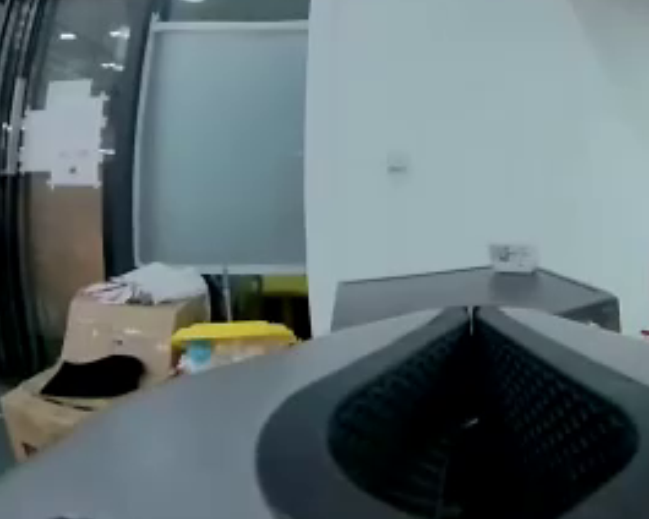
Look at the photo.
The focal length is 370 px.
What's farther from the viewpoint: point (263, 64) or point (552, 246)? point (263, 64)
What's the camera's distance to point (513, 194)? 1.46 m
the camera and point (647, 135) more than 2.7 m apart? no
Find out if point (476, 23) is farther than 0.5 m from the camera yes
How far is point (153, 353) from me, looking through this camera? 1.46 m
I'd like the distance from the camera to point (356, 11). 1.36 m
